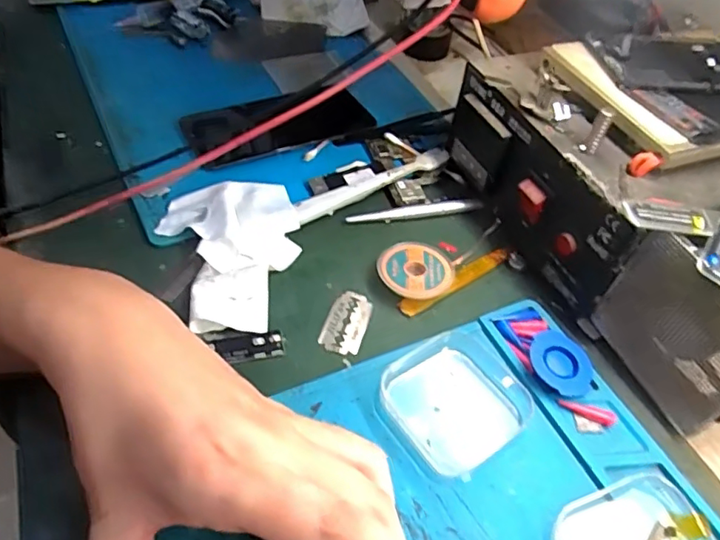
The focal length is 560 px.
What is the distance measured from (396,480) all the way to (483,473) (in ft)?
0.136

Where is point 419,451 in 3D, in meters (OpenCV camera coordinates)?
(0.028, 0.087, 0.271)

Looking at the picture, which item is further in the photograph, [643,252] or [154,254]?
[154,254]

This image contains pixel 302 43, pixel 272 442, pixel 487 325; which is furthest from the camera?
pixel 302 43

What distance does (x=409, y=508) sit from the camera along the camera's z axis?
25.4 centimetres

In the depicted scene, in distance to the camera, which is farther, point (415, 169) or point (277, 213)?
point (415, 169)

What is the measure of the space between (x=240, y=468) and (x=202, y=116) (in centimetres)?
30.5

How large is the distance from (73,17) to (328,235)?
35.5cm

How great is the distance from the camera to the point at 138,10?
1.697 ft

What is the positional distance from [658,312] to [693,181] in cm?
7.3

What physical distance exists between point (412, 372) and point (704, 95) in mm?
226

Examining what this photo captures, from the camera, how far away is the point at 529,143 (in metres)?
0.321

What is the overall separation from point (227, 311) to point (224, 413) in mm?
114

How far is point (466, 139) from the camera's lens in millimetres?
372

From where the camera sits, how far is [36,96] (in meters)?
0.455

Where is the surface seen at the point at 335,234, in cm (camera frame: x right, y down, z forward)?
(-1.6, -2.3, 36.4)

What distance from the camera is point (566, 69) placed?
33.3 centimetres

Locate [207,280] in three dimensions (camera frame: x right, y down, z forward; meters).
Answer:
(-0.087, 0.006, 0.322)

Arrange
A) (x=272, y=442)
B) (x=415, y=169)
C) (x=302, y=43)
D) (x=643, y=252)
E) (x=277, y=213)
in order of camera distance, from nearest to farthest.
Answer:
1. (x=272, y=442)
2. (x=643, y=252)
3. (x=277, y=213)
4. (x=415, y=169)
5. (x=302, y=43)

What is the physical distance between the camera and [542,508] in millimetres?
257

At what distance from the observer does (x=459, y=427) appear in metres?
0.280

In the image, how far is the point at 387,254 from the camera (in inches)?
13.49

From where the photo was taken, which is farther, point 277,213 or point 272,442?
point 277,213
